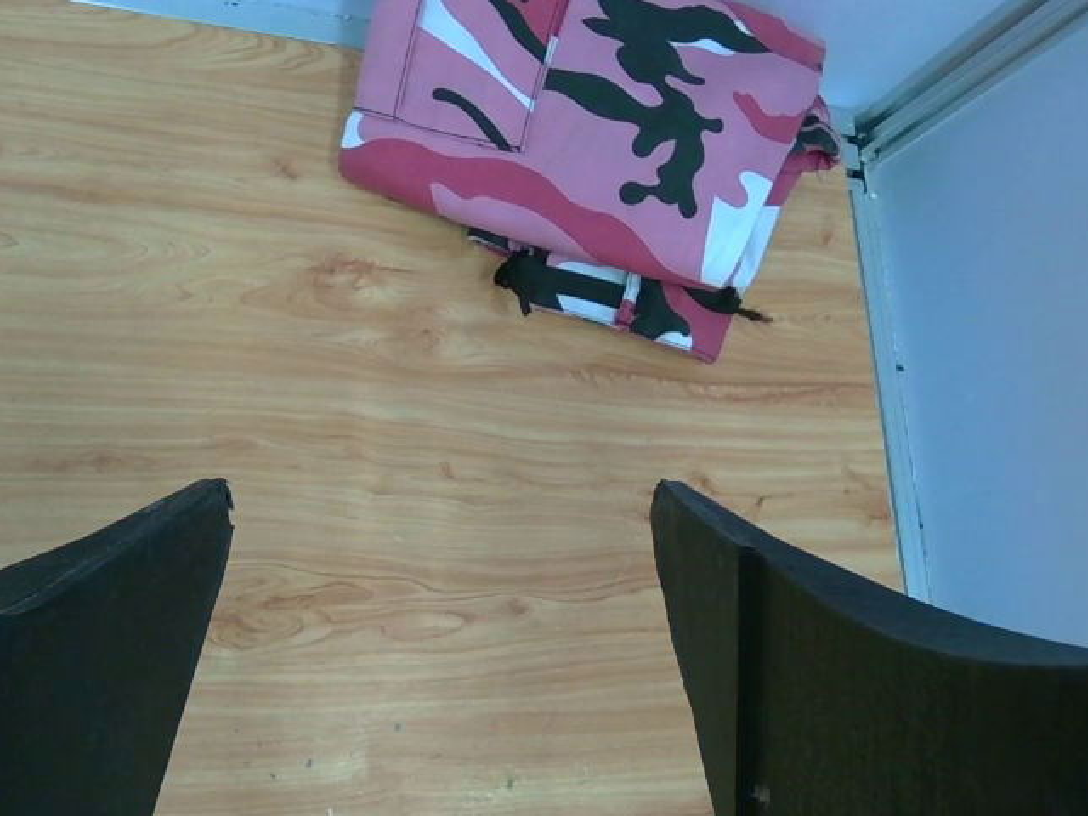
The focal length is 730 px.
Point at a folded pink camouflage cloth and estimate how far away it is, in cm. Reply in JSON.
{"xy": [587, 136], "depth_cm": 39.4}
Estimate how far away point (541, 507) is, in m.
0.414
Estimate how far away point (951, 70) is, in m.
0.506
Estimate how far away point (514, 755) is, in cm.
37.9
